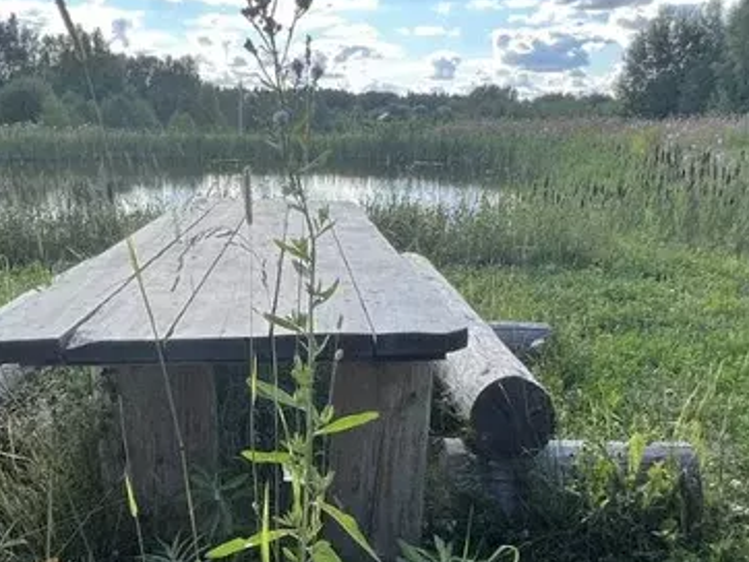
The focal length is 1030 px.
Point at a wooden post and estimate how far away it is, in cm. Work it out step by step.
Pixel: (563, 472)
Endpoints: (435, 470), (700, 474)
Span in the image = sqrt((700 - 435)^2 + (474 - 470)^2) = 265 px
True span: about 68.2 cm
Depth = focal length * true span / span in the image = 1030 * 68.2 / 265 = 265.1 cm
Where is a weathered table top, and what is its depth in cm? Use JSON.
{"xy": [228, 296], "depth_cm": 238.7}
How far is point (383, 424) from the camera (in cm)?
234.3
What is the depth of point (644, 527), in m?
2.538
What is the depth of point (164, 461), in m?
2.375
